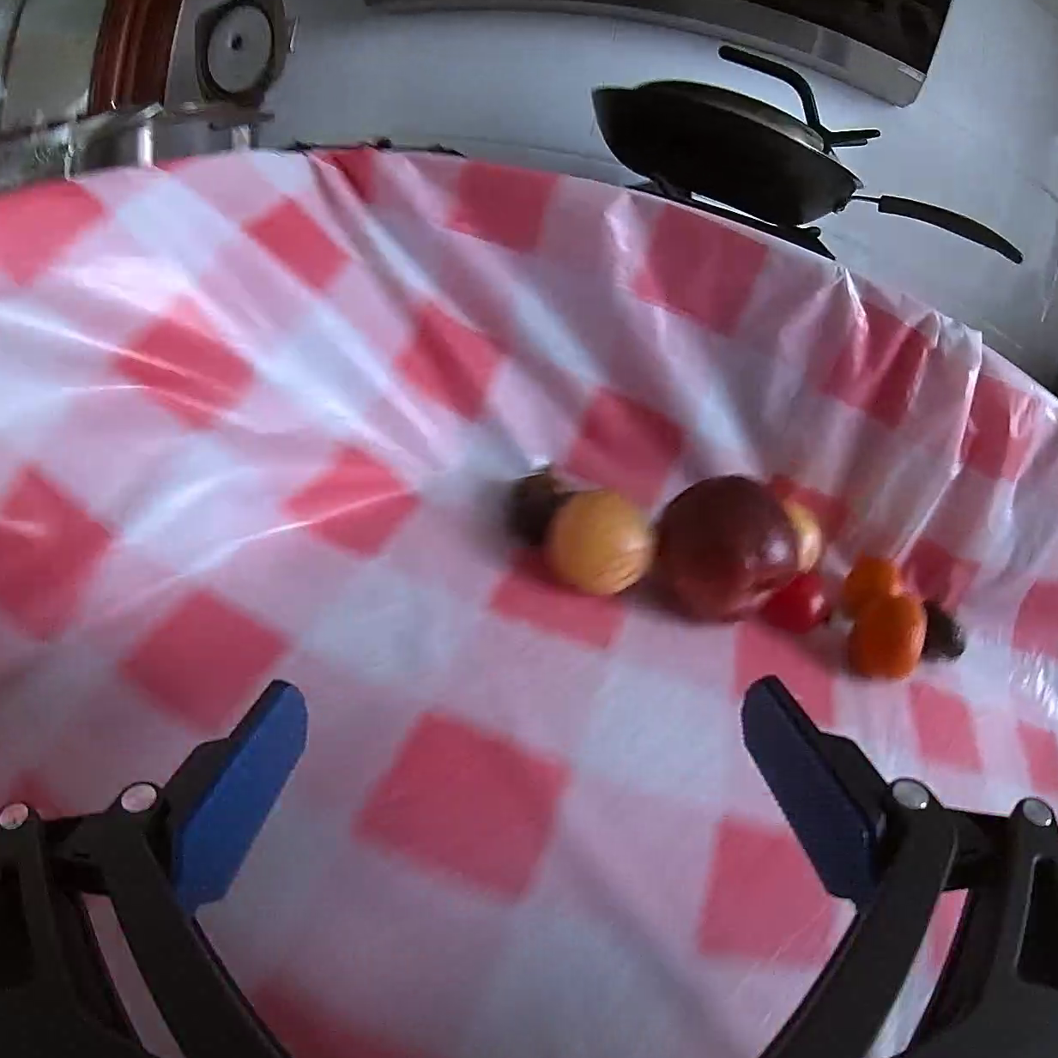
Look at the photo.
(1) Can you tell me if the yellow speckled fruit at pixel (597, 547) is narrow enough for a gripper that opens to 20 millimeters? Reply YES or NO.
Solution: NO.
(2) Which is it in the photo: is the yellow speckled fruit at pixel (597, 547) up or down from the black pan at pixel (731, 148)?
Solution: Down.
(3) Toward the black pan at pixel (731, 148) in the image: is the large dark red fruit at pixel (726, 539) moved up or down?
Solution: Up.
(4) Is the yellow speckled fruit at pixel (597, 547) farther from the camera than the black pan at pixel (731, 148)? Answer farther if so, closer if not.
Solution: Closer.
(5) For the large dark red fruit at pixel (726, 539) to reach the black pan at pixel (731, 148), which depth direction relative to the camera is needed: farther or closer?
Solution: Farther.
